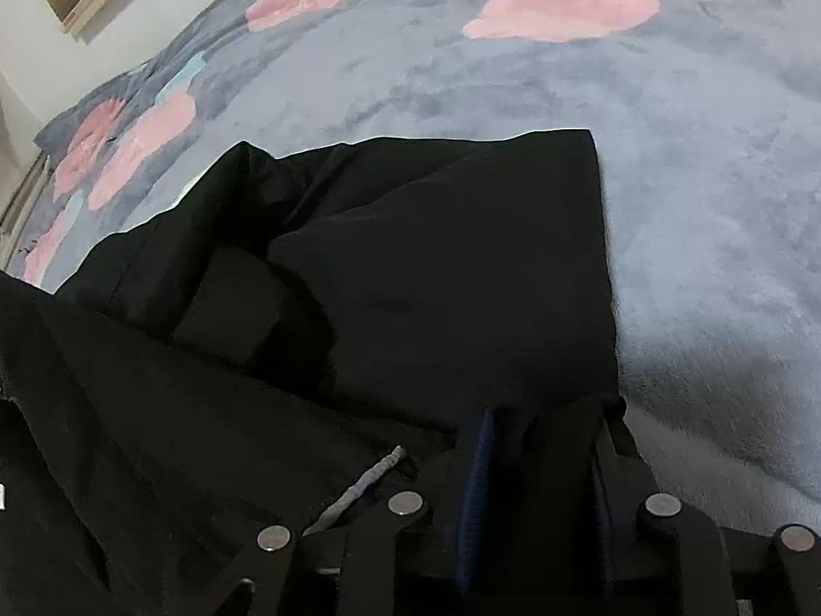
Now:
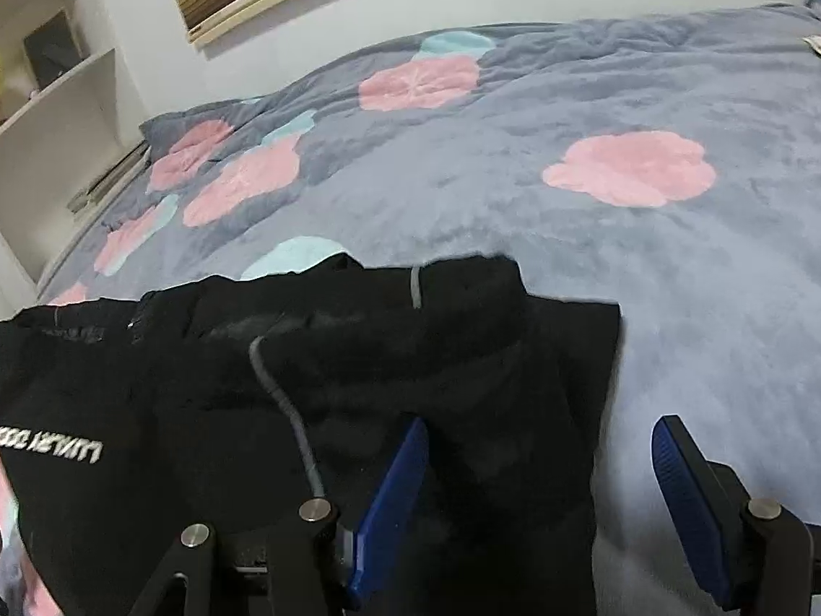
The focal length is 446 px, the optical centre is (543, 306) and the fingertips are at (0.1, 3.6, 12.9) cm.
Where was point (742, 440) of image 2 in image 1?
[774, 260]
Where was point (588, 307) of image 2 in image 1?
[553, 136]
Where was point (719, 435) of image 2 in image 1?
[746, 259]
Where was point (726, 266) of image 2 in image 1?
[696, 83]
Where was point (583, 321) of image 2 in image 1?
[547, 155]
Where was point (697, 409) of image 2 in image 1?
[711, 233]
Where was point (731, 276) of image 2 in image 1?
[704, 92]
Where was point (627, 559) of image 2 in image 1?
[669, 424]
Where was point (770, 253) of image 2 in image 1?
[739, 69]
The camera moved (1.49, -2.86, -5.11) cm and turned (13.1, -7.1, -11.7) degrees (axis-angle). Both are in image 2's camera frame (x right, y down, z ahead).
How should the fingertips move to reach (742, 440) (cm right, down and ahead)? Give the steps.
Same point in image 1: (774, 260)
Lens distortion: large, but it has little effect on this depth
Corrected for the turn = (774, 260) rotated by (-13.1, 7.1, 11.7) degrees = (848, 421)
Disparity in x = 848 - 742 = 106 px
Pixels from centre = 848 - 543 = 305 px
Depth = (focal length × move right - pixels from centre × move ahead) / disparity = (446 × 1.49 - 305 × (-5.11)) / 106 = (664.54 - (-1558.55)) / 106 = 2223.09 / 106 = 21.0 cm
Right of the camera ≈ 10.4 cm
Down from the camera ≈ 7.0 cm
Offset = (right, down, depth) - fingertips = (10.4, 7.0, 21.0) - (0.1, 3.6, 12.9) = (10.3, 3.4, 8.1) cm
Between the fingers? no
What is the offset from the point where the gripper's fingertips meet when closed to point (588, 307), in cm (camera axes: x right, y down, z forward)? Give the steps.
Same point in image 1: (553, 136)
Lens distortion: too large to triangulate
Estimated depth ≈ 27.1 cm
Right of the camera = (x - centre x) × depth / focal length = (588 - 543) × 27.1 / 446 = 2.7 cm
Down from the camera = (y - centre y) × depth / focal length = (307 - 306) × 27.1 / 446 = 0.1 cm
Offset = (right, down, depth) - fingertips = (2.7, 0.1, 27.1) - (0.1, 3.6, 12.9) = (2.6, -3.5, 14.2) cm
Between the fingers? no
